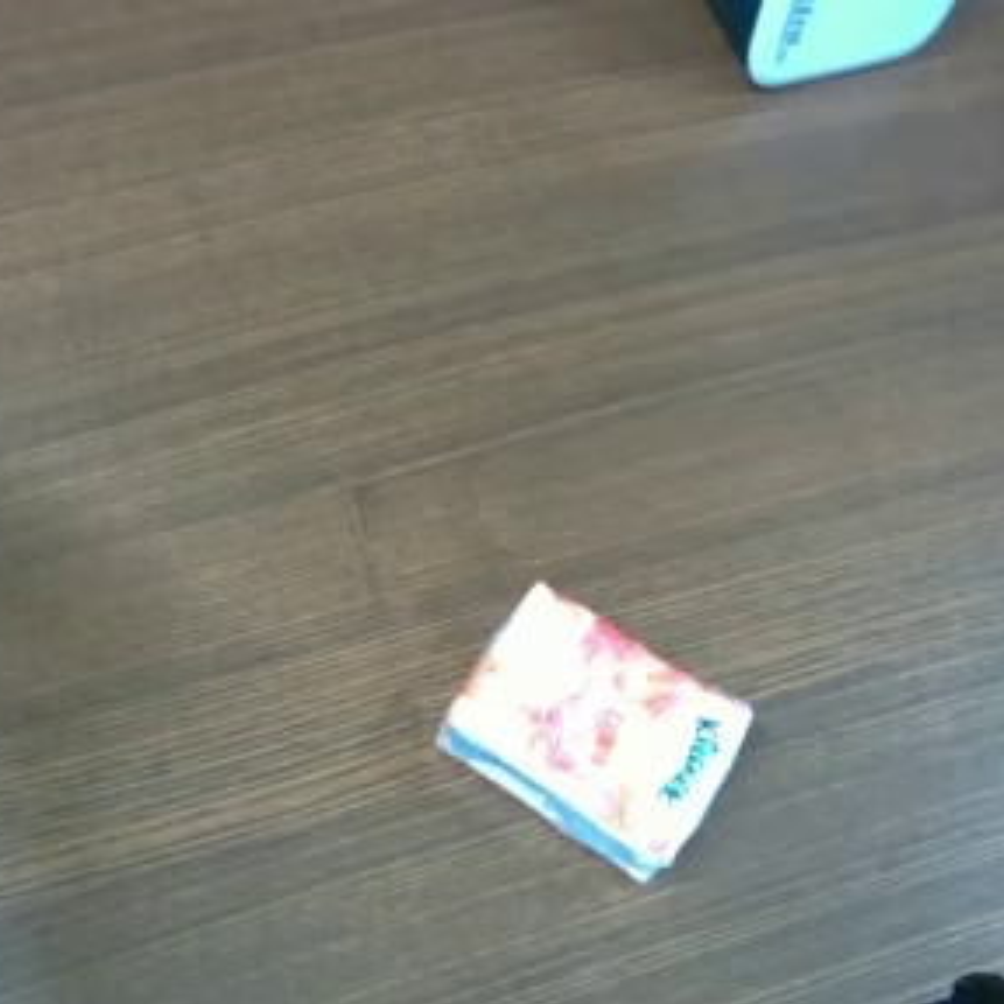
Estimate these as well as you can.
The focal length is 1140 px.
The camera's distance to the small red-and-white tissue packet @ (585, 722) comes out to 31.6 cm.
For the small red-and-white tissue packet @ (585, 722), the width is 7.4 cm.
